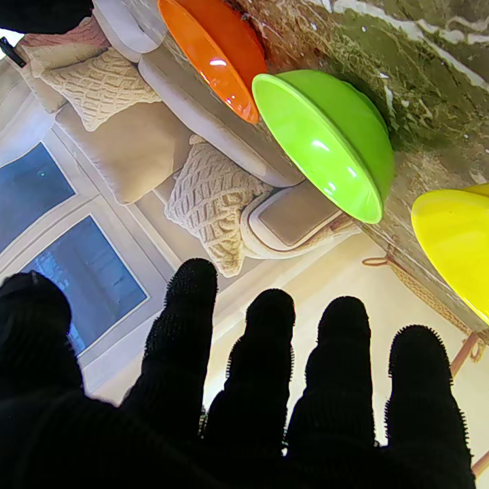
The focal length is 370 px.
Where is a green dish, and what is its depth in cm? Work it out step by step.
Position in the image: (322, 119)
Edges: (283, 73), (387, 197)
Size in pixels = √((387 - 283)² + (197 - 73)²) = 162 px
Real size ≈ 11.3 cm
Distance from the camera = focal length · real size / size in pixels = 370 · 11.3 / 162 = 25.8 cm
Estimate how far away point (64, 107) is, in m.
0.823
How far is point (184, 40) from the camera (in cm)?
39.4
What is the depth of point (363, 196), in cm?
30.5
